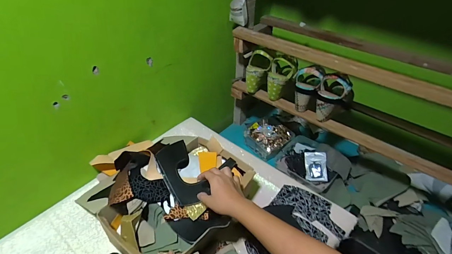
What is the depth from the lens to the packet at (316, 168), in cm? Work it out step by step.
Edge pixels: (315, 151), (315, 181)
True span across the view ~ 10.2 cm
Apparent span = 181 - 151 = 30 px
Focal length ~ 260 px
Depth = focal length * true span / apparent span = 260 * 10.2 / 30 = 88.4 cm
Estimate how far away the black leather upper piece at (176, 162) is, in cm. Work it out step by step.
Edge pixels: (164, 146), (198, 202)
True span across the view ~ 16.1 cm
Apparent span = sqrt((198 - 164)**2 + (202 - 146)**2) = 66 px
Depth = focal length * true span / apparent span = 260 * 16.1 / 66 = 63.4 cm
